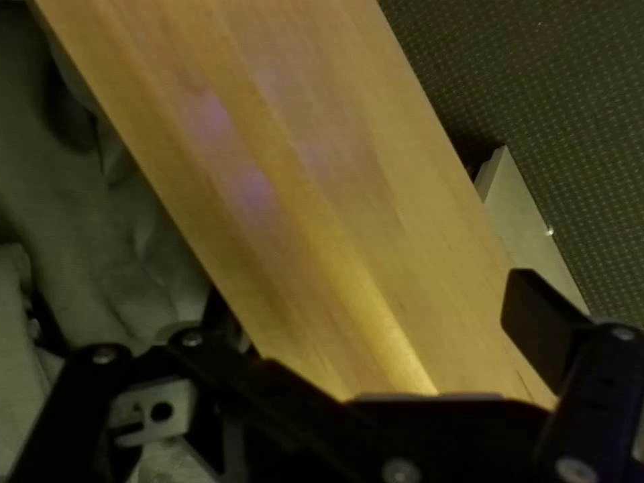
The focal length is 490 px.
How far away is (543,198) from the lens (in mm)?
1517

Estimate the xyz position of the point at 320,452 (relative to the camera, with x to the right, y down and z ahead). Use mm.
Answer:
(0, 32, 75)

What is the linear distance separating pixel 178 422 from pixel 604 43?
4.921 feet

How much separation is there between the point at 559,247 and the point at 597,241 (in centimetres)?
9.8

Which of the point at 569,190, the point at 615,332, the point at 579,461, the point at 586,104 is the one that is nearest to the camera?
the point at 579,461

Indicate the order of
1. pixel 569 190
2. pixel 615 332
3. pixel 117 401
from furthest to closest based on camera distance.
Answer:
pixel 569 190, pixel 615 332, pixel 117 401

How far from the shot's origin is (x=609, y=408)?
0.089 meters

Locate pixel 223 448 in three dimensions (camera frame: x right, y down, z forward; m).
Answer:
(-0.021, 0.043, 0.101)

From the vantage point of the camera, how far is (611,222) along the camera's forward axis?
147.3 centimetres

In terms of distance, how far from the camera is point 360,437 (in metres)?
0.076

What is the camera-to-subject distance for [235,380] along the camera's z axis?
0.092 m

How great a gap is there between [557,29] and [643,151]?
15.58 inches

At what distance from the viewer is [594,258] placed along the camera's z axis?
60.41 inches

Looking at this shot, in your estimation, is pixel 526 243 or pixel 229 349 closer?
pixel 229 349

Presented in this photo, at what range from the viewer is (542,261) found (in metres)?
1.349

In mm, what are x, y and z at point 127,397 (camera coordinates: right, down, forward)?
(-41, 33, 102)

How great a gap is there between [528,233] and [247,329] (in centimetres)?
130.8

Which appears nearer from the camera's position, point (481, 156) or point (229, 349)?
point (229, 349)

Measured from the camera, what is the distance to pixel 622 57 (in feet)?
4.263

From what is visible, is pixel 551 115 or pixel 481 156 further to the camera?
pixel 481 156

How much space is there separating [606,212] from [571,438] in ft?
5.210

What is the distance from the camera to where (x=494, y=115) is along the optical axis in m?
1.469

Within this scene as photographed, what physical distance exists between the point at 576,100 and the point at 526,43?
20.1 cm
